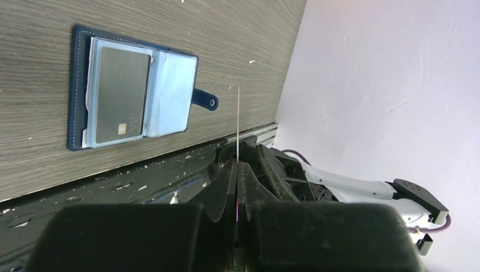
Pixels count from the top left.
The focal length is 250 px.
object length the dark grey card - 8.4 centimeters
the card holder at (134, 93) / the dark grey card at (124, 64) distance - 3.0 centimeters
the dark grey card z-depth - 22.0 centimeters
